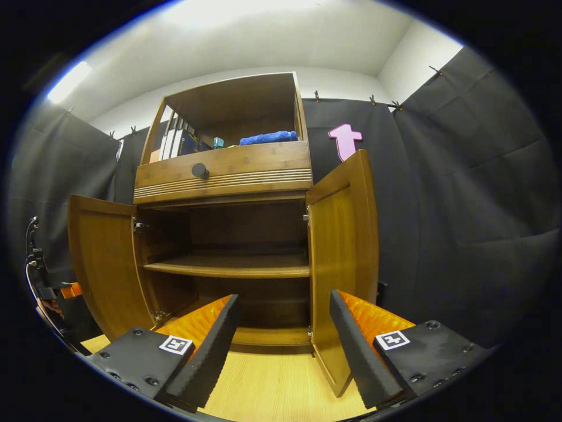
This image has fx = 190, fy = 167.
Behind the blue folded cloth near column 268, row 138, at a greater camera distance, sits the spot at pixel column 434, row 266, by 180mm.
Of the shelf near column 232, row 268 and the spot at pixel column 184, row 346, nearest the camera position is the spot at pixel column 184, row 346.
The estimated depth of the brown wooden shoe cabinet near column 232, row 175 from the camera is 476mm.
